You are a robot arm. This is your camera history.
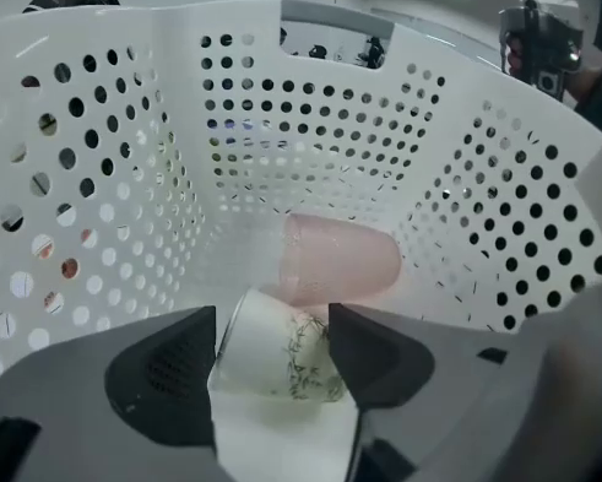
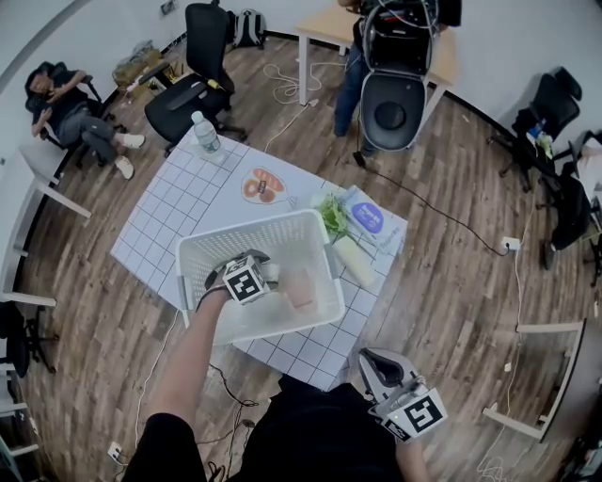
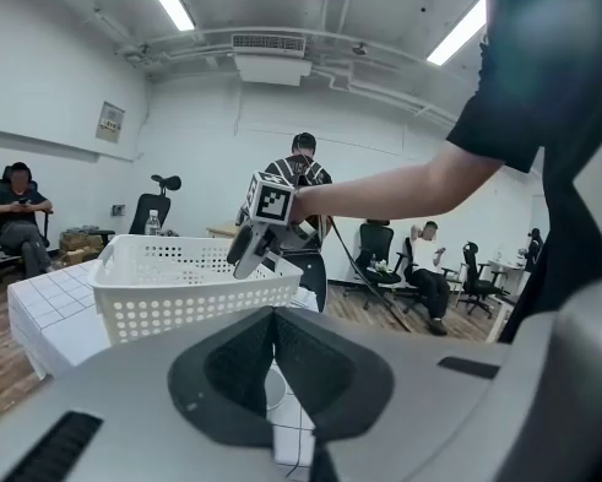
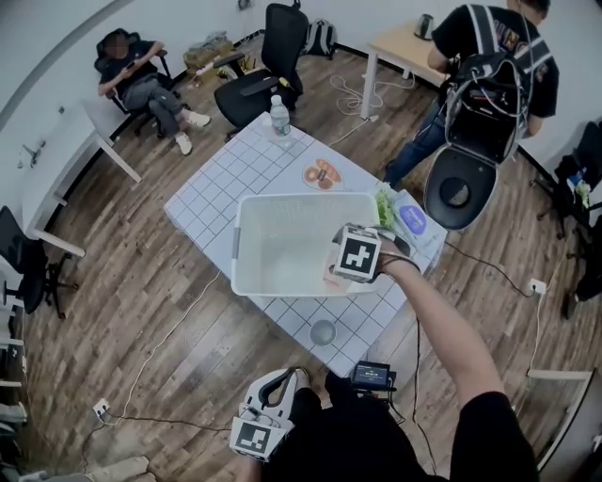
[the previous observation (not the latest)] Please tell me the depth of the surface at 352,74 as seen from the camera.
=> 1.814 m
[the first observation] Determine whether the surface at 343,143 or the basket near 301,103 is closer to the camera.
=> The basket near 301,103
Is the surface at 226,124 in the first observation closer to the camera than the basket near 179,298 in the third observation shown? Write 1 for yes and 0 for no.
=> 1
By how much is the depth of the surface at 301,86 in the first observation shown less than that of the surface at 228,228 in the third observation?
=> 1.762 m
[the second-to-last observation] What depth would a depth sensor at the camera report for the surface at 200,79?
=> 2.077 m
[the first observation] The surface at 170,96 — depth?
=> 0.087 m
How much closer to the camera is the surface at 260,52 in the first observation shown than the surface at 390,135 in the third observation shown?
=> 2.420 m
